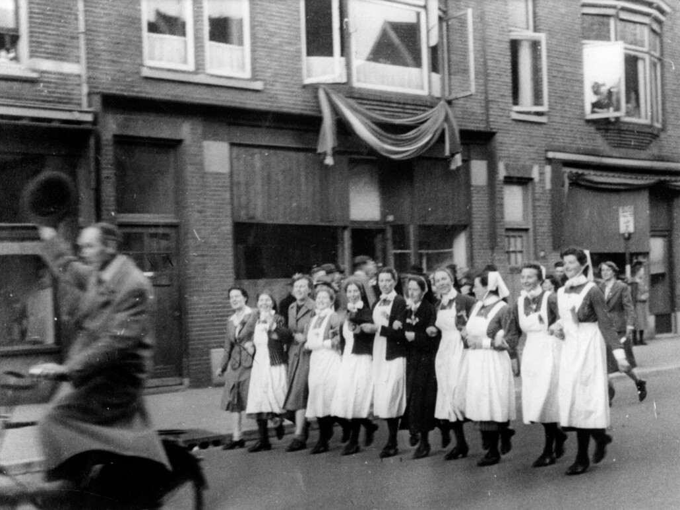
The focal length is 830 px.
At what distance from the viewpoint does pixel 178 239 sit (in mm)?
13325

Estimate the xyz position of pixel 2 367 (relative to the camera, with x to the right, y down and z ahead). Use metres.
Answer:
(-4.47, 1.49, 11.09)

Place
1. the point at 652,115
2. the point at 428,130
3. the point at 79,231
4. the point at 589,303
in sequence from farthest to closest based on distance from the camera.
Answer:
the point at 652,115, the point at 428,130, the point at 79,231, the point at 589,303

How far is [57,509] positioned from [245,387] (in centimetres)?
454

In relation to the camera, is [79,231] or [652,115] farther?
[652,115]

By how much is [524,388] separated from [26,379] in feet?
15.4

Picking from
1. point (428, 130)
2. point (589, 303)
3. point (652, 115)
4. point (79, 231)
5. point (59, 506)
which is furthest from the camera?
point (652, 115)

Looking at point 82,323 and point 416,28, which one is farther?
point 416,28

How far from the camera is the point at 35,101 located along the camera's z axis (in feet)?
38.4

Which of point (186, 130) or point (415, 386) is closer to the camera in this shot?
point (415, 386)

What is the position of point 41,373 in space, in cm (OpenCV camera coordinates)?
(-166, 66, 467)

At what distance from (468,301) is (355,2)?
8103mm

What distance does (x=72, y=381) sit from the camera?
476cm

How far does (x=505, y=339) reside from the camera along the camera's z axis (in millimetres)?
7956

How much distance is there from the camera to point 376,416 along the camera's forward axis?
8.58m

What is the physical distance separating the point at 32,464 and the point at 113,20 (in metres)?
7.40

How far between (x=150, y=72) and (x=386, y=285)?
629 cm

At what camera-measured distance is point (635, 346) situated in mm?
18244

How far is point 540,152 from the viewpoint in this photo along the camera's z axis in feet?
60.6

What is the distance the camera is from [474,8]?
17221mm

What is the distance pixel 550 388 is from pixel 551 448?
0.57 metres

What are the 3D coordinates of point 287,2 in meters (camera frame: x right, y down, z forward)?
(-0.90, -4.39, 14.49)

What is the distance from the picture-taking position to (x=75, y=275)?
534 cm
